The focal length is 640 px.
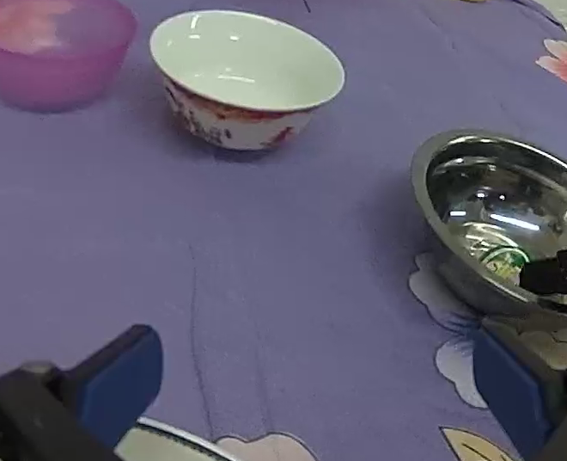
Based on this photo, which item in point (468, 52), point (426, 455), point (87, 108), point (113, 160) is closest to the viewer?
point (426, 455)

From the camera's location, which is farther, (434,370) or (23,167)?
(23,167)

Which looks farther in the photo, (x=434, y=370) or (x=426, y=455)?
(x=434, y=370)

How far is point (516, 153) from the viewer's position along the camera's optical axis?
366 millimetres

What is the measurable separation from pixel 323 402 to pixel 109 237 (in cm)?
12.6

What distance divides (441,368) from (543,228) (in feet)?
0.422

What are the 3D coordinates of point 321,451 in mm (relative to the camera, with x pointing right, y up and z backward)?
(14, -87, -244)

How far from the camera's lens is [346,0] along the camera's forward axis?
602 millimetres

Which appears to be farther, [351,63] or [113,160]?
[351,63]

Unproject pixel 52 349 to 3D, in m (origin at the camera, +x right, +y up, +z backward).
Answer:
(-0.094, -0.049, -0.248)

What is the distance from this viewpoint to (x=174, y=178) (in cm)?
34.4

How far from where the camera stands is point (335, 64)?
1.227 feet

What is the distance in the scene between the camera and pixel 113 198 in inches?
12.61

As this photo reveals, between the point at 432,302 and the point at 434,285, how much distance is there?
0.040ft

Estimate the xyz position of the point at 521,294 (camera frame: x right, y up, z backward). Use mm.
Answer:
(107, -30, -277)

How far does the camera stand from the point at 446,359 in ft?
0.962

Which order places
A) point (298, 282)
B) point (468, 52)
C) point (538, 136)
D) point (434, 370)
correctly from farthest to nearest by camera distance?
1. point (468, 52)
2. point (538, 136)
3. point (298, 282)
4. point (434, 370)

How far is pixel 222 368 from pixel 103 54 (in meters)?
0.188

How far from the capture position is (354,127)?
427mm

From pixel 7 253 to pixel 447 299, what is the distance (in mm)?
218

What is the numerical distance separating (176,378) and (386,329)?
103 millimetres

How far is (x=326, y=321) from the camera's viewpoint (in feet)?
0.968

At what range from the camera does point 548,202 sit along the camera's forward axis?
14.40 inches
